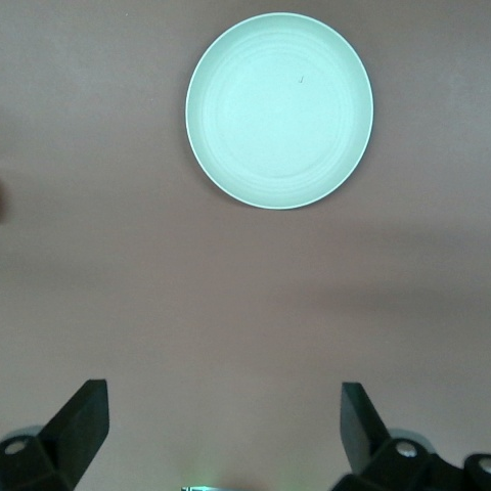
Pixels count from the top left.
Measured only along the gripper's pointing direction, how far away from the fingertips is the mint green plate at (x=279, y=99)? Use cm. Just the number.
35.1
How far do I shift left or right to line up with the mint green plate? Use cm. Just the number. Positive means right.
4.6
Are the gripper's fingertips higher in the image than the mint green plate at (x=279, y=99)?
no
